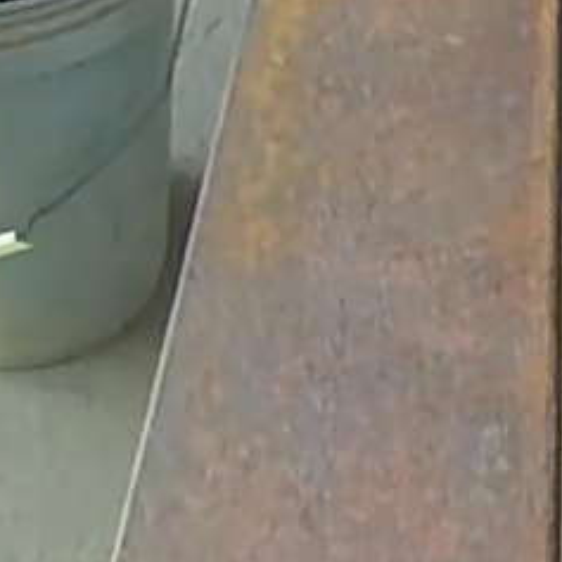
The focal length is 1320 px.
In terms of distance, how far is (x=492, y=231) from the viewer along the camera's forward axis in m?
0.133

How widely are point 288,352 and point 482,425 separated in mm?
20

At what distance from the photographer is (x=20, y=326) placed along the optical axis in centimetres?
109.2

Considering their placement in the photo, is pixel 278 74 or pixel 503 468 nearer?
pixel 503 468

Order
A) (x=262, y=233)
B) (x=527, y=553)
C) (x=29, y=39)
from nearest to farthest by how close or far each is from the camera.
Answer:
(x=527, y=553) → (x=262, y=233) → (x=29, y=39)

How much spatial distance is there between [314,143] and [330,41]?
0.67 inches

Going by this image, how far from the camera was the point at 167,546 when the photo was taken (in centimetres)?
11.2

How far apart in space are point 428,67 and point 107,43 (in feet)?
2.400

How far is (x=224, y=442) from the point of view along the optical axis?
119 mm

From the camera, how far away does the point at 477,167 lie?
13.9cm

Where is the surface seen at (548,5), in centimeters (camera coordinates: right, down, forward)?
(3.2, -3.2, 15.6)

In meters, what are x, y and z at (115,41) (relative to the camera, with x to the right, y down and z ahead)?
(-0.107, -0.155, 0.864)

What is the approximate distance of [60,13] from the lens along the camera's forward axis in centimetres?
82.1

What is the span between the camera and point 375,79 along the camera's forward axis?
148mm

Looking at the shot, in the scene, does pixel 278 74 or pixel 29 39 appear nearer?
pixel 278 74

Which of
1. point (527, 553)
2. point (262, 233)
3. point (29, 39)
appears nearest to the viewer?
point (527, 553)

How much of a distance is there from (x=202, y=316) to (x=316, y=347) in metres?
0.012

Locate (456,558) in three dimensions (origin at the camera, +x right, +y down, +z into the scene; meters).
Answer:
(0.015, 0.023, 0.110)

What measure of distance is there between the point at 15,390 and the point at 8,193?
0.749 ft

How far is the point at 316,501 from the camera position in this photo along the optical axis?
4.49 inches

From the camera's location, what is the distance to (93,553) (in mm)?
1004
